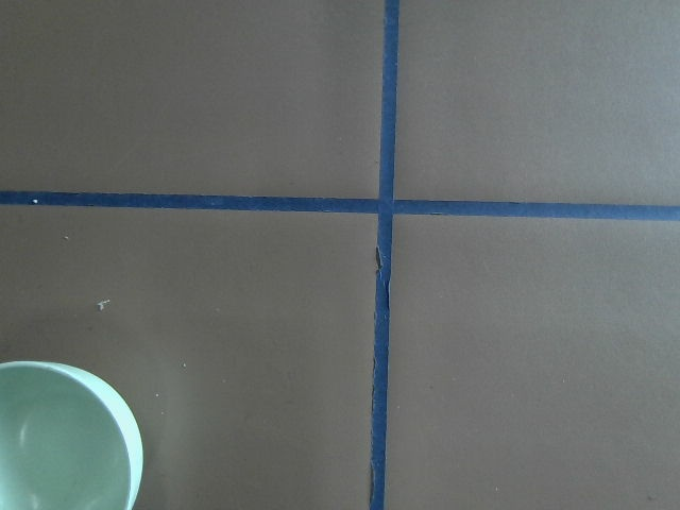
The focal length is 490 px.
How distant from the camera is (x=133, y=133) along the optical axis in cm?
35.0

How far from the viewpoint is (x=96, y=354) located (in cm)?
34.9

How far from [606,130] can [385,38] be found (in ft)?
0.540

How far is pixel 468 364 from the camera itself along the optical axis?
1.108 feet

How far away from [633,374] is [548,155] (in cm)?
16.0

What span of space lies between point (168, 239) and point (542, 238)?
261mm

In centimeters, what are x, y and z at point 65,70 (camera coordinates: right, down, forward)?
(-19.9, -13.2, 35.3)

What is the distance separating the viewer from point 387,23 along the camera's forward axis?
0.343 m

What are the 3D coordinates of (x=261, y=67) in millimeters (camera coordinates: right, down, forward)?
(-56, -131, 347)

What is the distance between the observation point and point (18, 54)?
1.164ft

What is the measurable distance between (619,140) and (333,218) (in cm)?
20.3

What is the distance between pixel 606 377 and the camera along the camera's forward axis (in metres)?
0.334

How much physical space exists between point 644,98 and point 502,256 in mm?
146

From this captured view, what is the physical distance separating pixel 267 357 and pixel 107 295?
4.80 inches

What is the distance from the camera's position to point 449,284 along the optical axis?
0.339 metres

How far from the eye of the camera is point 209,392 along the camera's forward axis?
0.345 metres

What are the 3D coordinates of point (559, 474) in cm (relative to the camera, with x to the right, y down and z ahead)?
(14.9, 15.1, 33.4)

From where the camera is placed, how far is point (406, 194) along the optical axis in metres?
0.341
